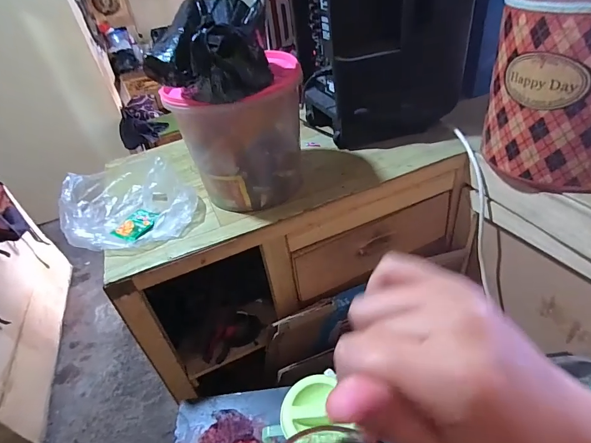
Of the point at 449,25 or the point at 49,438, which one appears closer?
the point at 449,25

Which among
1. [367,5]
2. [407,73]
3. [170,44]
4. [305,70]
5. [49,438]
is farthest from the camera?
[49,438]

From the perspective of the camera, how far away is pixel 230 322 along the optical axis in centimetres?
90.4

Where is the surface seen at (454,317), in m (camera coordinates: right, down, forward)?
(0.060, 0.037, 0.140)

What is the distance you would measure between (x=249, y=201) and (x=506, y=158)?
49.7 cm

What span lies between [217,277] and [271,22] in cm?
89.0

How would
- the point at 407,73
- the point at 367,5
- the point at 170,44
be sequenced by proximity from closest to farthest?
the point at 170,44 → the point at 367,5 → the point at 407,73

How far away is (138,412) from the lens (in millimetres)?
1555

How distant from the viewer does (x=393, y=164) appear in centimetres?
81.3

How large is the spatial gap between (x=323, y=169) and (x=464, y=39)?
0.411m

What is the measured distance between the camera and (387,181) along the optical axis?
2.542 feet

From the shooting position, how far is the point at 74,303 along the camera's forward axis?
2.112 m

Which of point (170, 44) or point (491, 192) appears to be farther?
point (491, 192)

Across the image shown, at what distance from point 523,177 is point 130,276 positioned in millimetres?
733

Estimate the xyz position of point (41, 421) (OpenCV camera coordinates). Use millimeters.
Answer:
(-1120, 878, 1602)

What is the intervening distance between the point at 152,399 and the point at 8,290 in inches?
31.71

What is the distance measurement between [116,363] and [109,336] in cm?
16.2

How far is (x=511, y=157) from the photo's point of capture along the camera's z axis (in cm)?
68.3

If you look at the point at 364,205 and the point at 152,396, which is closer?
the point at 364,205

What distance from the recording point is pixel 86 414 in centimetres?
159.1

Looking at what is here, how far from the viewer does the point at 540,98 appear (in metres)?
0.595

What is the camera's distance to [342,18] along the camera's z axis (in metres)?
0.719

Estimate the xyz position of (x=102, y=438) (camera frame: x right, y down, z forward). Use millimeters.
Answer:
(-792, 887, 1494)
